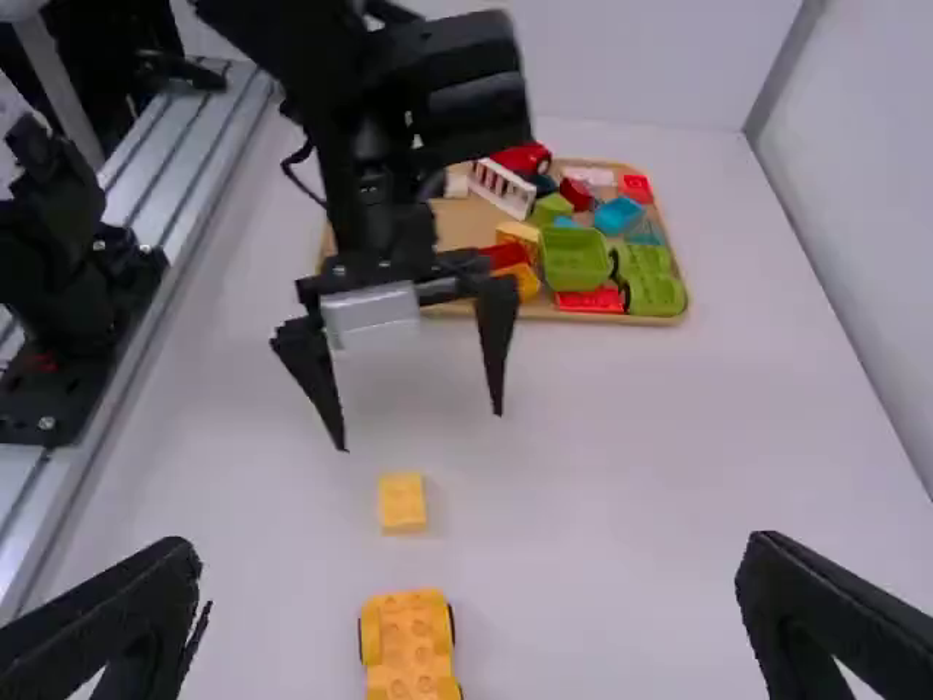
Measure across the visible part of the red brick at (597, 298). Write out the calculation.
True size ≈ 6.6 cm
Opposite edges: (556, 298), (621, 299)
Apparent size = sqrt((621 - 556)^2 + (299 - 298)^2) = 65 px
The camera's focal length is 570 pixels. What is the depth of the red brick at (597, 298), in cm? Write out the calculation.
Depth = focal length * true size / apparent size = 570 * 6.6 / 65 = 57.9 cm
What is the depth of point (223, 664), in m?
0.360
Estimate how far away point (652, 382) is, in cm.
52.7
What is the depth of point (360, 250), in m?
0.312
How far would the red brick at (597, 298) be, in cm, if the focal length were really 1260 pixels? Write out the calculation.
Depth = focal length * true size / apparent size = 1260 * 6.6 / 65 = 127.9 cm
